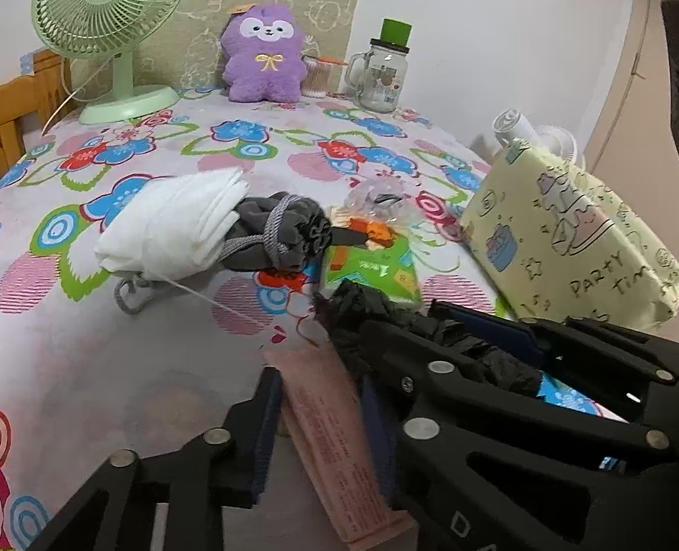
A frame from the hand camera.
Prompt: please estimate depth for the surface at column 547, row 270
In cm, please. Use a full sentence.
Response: In camera coordinates, the surface at column 547, row 270 has a depth of 17.0cm.

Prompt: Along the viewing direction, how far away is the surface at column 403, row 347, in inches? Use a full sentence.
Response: From the lens, the surface at column 403, row 347 is about 3.9in away.

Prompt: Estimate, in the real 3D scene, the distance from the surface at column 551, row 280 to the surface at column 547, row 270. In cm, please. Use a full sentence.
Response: The real-world distance between the surface at column 551, row 280 and the surface at column 547, row 270 is approximately 0.7cm.

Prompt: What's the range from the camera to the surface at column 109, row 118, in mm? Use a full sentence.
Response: The camera is separated from the surface at column 109, row 118 by 327mm.

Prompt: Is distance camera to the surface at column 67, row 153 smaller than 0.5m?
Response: yes

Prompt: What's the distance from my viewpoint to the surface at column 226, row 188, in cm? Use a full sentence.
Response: The distance between the lens and the surface at column 226, row 188 is 15.8cm.

